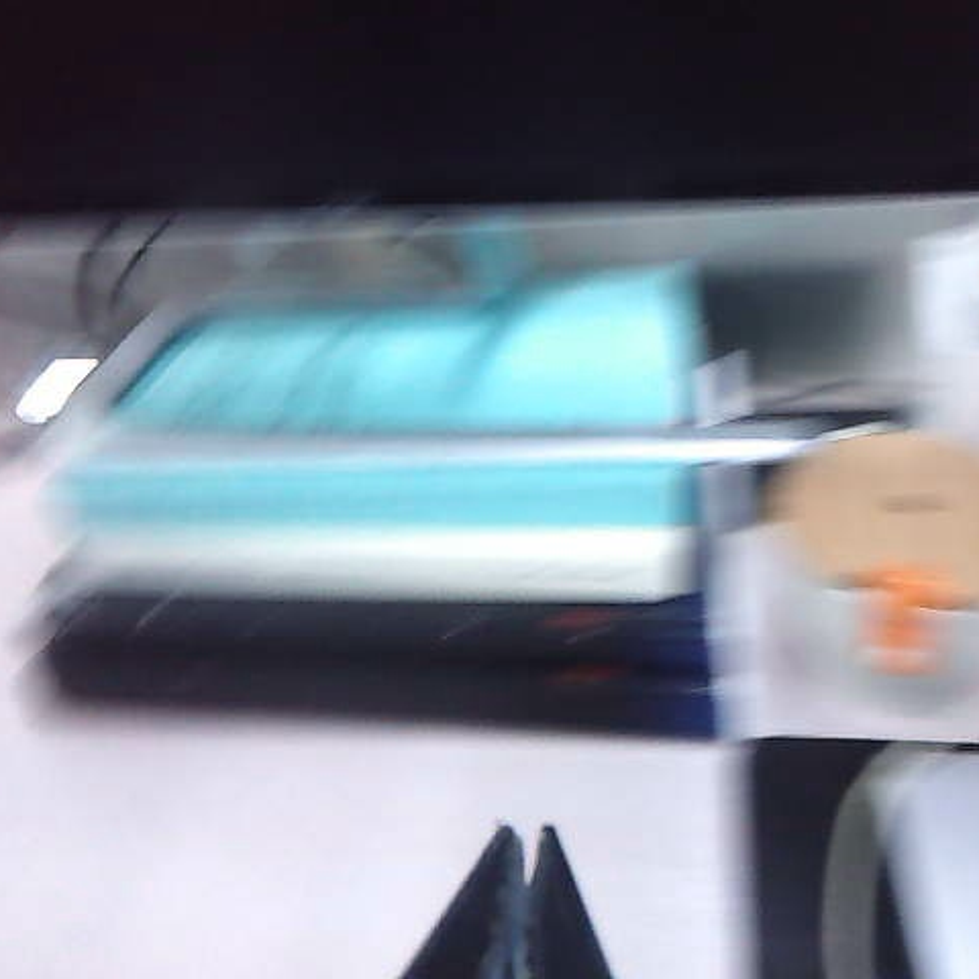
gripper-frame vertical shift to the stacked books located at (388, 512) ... down 0.122m
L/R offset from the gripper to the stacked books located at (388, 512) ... left 0.090m
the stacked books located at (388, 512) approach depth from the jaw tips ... 0.247m
